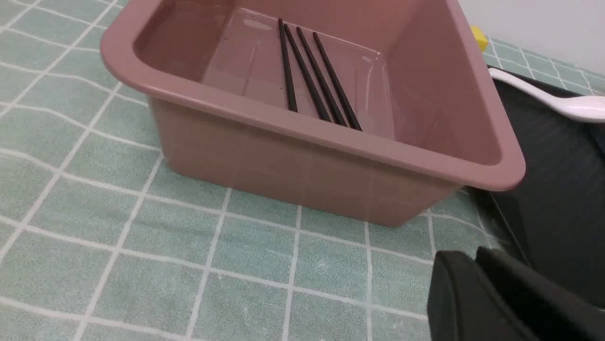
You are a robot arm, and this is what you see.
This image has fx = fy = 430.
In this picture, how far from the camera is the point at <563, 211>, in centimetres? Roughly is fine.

~36 cm

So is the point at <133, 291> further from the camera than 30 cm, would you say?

no

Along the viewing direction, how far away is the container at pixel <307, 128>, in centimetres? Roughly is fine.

~20 cm

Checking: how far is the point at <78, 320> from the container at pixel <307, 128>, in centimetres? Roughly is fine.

~14 cm

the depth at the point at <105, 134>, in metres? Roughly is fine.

~0.28 m

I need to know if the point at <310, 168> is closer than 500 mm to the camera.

yes

